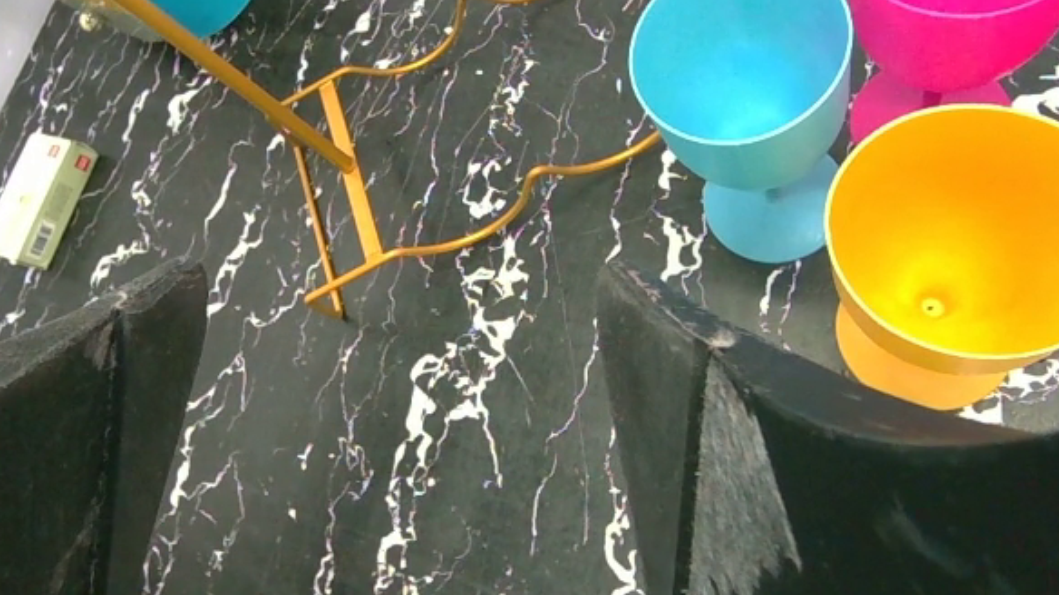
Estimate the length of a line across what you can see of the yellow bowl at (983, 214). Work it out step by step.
Physical size ≈ 9.6 cm
Edges: (895, 122), (1038, 358)
Apparent size = √((1038 − 895)² + (358 − 122)²) = 276 px
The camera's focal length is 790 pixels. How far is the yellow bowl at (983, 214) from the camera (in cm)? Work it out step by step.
Distance = focal length × physical size ÷ apparent size = 790 × 9.6 ÷ 276 = 27.5 cm
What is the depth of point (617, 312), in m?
0.132
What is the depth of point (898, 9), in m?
0.277
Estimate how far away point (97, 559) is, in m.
0.100
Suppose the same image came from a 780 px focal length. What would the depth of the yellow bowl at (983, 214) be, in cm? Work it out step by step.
Distance = focal length × physical size ÷ apparent size = 780 × 9.6 ÷ 276 = 27.1 cm
